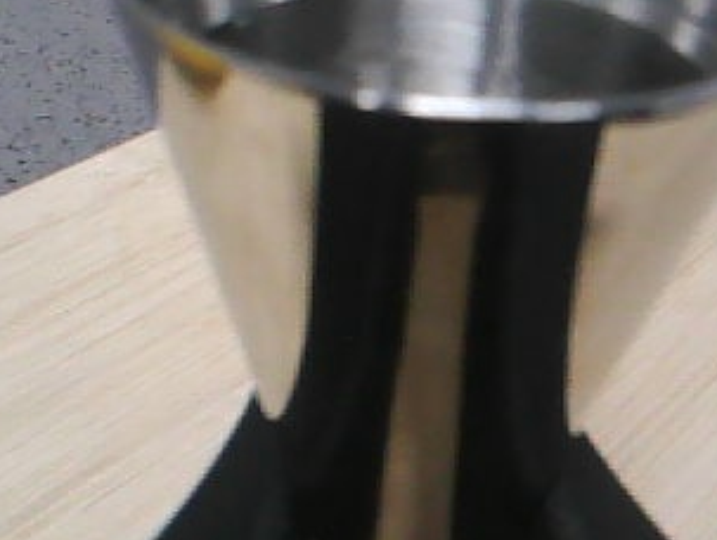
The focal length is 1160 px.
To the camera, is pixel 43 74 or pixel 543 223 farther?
pixel 43 74

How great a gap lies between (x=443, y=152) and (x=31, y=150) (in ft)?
0.844

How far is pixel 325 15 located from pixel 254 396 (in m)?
0.033

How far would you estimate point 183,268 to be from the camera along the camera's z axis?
9.31 inches

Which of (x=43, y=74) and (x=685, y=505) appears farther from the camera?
(x=43, y=74)

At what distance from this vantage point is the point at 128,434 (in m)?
0.202

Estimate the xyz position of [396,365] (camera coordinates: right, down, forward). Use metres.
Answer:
(0.002, 0.006, 0.074)

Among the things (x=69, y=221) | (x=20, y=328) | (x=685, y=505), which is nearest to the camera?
(x=685, y=505)

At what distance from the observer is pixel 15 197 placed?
0.831 feet

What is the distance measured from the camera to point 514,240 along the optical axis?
6.5 cm

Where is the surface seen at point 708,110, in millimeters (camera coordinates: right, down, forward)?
(19, -9, 63)

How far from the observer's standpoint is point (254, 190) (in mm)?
69

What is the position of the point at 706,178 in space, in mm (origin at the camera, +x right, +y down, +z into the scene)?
(21, -5, 69)

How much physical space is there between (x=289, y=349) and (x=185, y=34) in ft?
0.077

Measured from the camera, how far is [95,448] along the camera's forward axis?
0.655 feet

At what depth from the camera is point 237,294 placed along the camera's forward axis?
8.0cm

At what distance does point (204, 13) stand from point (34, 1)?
297 millimetres

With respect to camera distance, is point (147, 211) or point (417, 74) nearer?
point (417, 74)

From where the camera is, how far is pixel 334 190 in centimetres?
6.4

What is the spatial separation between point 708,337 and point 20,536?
12.7 centimetres

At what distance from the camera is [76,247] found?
0.789ft

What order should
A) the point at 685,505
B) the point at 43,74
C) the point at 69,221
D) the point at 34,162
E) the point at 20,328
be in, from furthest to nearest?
the point at 43,74 > the point at 34,162 > the point at 69,221 > the point at 20,328 > the point at 685,505
